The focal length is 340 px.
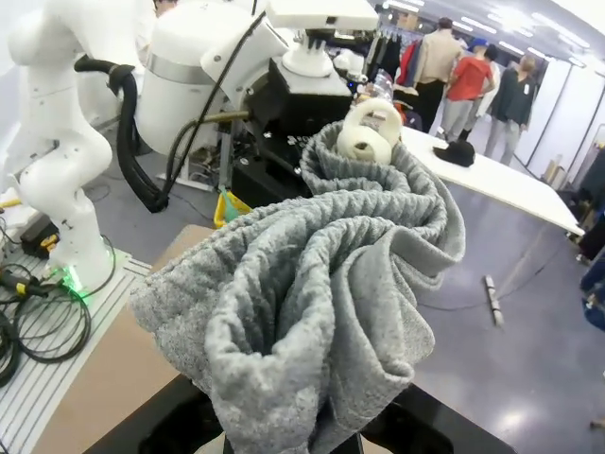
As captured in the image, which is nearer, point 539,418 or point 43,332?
point 43,332

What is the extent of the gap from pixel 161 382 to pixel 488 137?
431.3 centimetres

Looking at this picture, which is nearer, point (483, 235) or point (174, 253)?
point (174, 253)

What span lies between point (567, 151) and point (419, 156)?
3.981m

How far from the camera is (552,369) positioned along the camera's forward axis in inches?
67.49

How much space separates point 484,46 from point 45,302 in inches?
153.91

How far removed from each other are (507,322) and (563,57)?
5.200m

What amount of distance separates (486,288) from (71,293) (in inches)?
96.48

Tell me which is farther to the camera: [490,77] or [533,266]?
[490,77]

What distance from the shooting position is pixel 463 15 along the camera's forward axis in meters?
4.602

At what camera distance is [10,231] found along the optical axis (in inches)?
31.16

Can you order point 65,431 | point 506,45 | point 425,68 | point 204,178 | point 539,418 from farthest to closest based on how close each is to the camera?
point 506,45 → point 425,68 → point 204,178 → point 539,418 → point 65,431

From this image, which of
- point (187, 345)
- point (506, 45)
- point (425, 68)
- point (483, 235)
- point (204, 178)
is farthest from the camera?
point (506, 45)

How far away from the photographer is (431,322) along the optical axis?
1915 millimetres

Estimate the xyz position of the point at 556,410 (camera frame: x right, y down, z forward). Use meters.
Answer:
(1.519, 1.028, 1.465)

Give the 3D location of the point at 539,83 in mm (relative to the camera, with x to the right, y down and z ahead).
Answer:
(4065, -2673, 4478)

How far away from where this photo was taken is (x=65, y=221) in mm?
639

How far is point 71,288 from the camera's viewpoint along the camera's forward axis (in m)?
0.741

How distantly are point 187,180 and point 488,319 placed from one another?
235.8 cm

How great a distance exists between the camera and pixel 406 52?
321.4 centimetres

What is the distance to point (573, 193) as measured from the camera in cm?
312.7

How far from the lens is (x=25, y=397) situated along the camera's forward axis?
520 mm

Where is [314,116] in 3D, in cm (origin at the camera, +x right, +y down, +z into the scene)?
(0.8, -8.7, 23.5)
